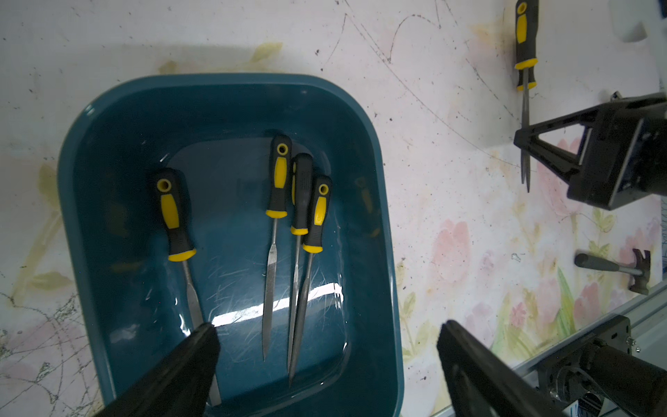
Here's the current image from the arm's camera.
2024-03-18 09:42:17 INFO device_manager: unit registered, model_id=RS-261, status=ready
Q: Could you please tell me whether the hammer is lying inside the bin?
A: No, it's outside.
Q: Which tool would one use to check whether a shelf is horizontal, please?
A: A spirit level.
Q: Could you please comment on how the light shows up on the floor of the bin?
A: A bright streak of light is reflected across the glossy floor of the bin.
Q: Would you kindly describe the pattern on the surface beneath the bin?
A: The pale surface has a faded floral pattern with pink flowers and yellow-green leaves.
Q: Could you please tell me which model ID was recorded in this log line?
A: The recorded model ID is RS-261.
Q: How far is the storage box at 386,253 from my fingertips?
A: 75 mm
